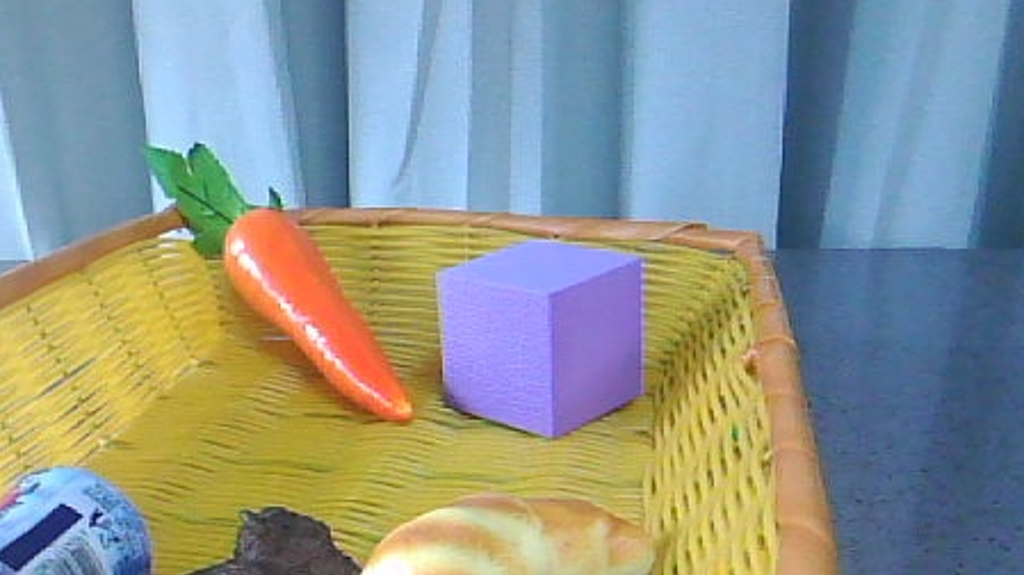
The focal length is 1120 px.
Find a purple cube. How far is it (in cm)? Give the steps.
Position in the image: (541, 313)
Endpoints: (443, 338), (641, 338)
Apparent size = 641 - 443 = 198 px
True size ≈ 8.1 cm
Distance = focal length × true size / apparent size = 1120 × 8.1 / 198 = 45.8 cm
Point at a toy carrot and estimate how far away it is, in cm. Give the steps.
Position in the image: (281, 274)
Endpoints: (254, 306), (318, 248)
Apparent size = √((318 - 254)² + (306 - 248)²) = 86 px
True size ≈ 4.0 cm
Distance = focal length × true size / apparent size = 1120 × 4.0 / 86 = 52.1 cm
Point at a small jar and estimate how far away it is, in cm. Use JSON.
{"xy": [58, 557], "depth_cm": 28.5}
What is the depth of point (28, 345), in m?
0.427
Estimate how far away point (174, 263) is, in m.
0.533
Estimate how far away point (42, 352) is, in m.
0.435
